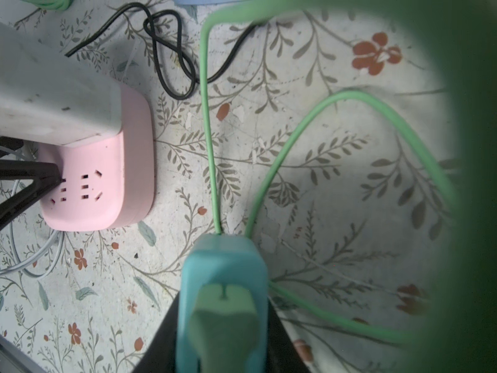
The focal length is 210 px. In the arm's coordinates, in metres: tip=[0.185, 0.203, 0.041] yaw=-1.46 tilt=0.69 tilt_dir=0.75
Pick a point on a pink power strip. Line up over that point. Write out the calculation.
Pink power strip: at (115, 180)
Where the gripper would land: (244, 277)
Offset right in the picture ≈ -0.071 m
Offset up in the picture ≈ 0.053 m
Picture right, in the arm's axes = (cos(yaw), sin(yaw)) = (cos(-1.46), sin(-1.46)) = (0.111, -0.994)
Picture up, in the arm's axes = (-sin(yaw), cos(yaw)) = (0.994, 0.111)
Move = offset right × picture right + offset up × picture up = -0.071 × (0.111, -0.994) + 0.053 × (0.994, 0.111) = (0.045, 0.076) m
New position = tip + move = (0.185, 0.203) + (0.045, 0.076) = (0.230, 0.279) m
Length of the move = √(0.045² + 0.076²) = 0.088 m
Lined up before the move (within 0.02 m)? 0.088 ≥ 0.02, so no
